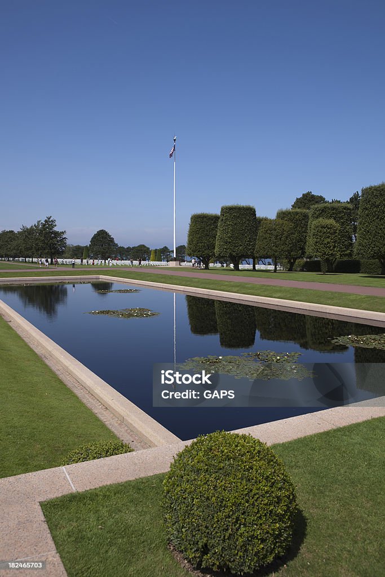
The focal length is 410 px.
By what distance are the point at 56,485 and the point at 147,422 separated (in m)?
2.29

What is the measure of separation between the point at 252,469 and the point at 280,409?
431cm

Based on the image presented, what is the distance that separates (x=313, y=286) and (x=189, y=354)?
631 inches

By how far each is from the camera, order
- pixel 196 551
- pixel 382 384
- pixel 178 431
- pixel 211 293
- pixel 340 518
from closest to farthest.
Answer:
pixel 196 551 < pixel 340 518 < pixel 178 431 < pixel 382 384 < pixel 211 293

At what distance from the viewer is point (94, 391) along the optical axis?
8.05 meters

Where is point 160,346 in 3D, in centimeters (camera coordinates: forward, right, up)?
(1224, -95, -173)

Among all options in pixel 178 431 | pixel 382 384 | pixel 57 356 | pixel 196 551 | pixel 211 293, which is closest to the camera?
pixel 196 551

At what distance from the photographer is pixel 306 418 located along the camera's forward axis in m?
6.09

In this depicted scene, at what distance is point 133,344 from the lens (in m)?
12.4

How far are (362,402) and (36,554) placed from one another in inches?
216

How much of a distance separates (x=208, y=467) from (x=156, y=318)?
46.8 feet

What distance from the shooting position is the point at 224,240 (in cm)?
4803

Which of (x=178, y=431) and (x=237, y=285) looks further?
(x=237, y=285)

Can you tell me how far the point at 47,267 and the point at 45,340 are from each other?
4336cm

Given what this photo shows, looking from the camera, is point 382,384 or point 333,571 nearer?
point 333,571

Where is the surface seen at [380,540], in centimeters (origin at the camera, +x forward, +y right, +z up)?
(359, 165, -221)

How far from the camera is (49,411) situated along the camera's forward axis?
6.98 metres

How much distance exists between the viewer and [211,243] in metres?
53.2

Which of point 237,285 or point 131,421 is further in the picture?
point 237,285

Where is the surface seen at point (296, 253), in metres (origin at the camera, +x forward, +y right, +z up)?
(46.91, 11.92, 3.98)

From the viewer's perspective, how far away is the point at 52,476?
14.4 feet

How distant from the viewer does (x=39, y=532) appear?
3.49 meters

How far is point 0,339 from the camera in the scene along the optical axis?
11484 mm
